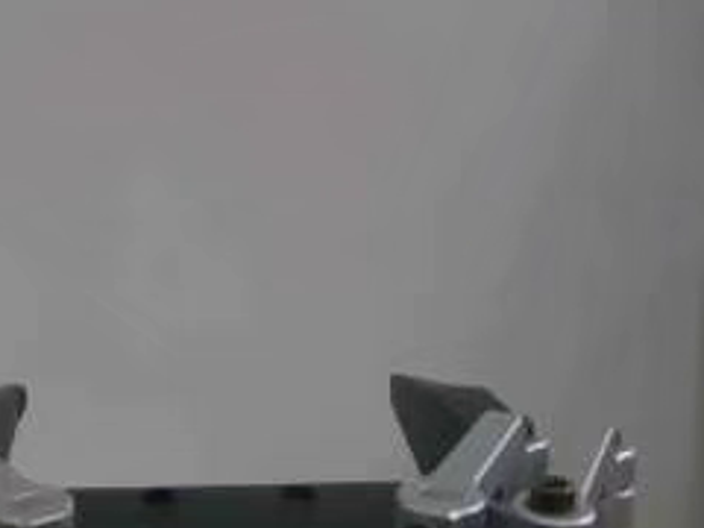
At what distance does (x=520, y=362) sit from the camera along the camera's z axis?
2.098ft

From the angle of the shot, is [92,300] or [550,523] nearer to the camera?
[550,523]

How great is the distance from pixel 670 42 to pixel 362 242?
23.8 cm

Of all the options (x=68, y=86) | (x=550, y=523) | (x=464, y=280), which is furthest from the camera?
(x=464, y=280)

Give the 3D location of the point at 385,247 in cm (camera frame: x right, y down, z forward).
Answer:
(1.8, -1.1, 61.3)

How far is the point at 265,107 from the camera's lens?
0.588 m

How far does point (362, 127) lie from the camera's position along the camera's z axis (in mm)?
604

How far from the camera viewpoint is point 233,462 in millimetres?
600

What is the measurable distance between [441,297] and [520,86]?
14.2 centimetres

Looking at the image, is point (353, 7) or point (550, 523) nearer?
point (550, 523)

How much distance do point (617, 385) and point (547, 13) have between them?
0.240 meters

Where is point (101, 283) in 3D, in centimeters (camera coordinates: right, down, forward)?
(-15.2, 1.2, 57.2)

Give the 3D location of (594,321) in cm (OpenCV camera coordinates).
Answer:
(14.9, 3.5, 64.9)

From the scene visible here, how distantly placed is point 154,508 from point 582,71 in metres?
0.530

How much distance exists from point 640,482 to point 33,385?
0.388 meters

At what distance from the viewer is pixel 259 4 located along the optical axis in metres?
0.582

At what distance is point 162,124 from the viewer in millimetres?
573

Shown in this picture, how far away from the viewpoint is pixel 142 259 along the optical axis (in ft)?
1.891

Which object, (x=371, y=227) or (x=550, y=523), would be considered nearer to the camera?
(x=550, y=523)

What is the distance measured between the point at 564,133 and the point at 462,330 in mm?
140

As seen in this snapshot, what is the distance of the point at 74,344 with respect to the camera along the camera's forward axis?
22.50 inches

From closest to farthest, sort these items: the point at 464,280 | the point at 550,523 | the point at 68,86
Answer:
the point at 550,523 < the point at 68,86 < the point at 464,280

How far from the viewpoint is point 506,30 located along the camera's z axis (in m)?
0.624
